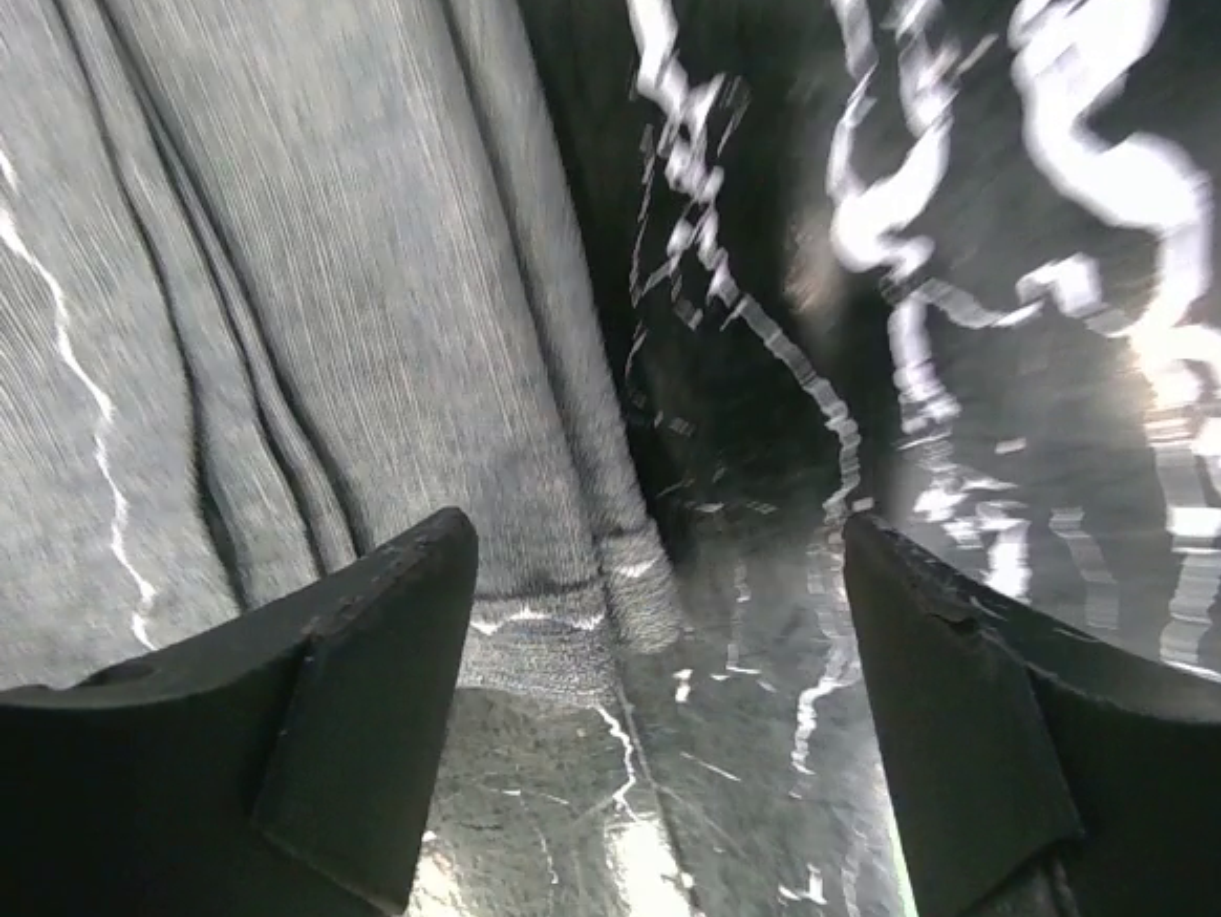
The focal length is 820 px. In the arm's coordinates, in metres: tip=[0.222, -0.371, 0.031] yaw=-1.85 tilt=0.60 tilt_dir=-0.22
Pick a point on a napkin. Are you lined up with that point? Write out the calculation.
Napkin: at (275, 301)
Going straight down, the gripper lands at: (669, 498)
Error right in the image ≈ -0.074 m
Error up in the image ≈ 0.041 m
Image right, in the arm's axes = (cos(yaw), sin(yaw)) = (cos(-1.85), sin(-1.85)) = (-0.276, -0.961)
Image up, in the arm's axes = (-sin(yaw), cos(yaw)) = (0.961, -0.276)
Move = error right × image right + error up × image up = -0.074 × (-0.276, -0.961) + 0.041 × (0.961, -0.276) = (0.060, 0.060) m
New position = tip + move = (0.222, -0.371) + (0.060, 0.060) = (0.282, -0.311) m
Length of the move = √(0.060² + 0.060²) = 0.085 m
Lined up (within 0.02 m)? 0.085 ≥ 0.02, so no
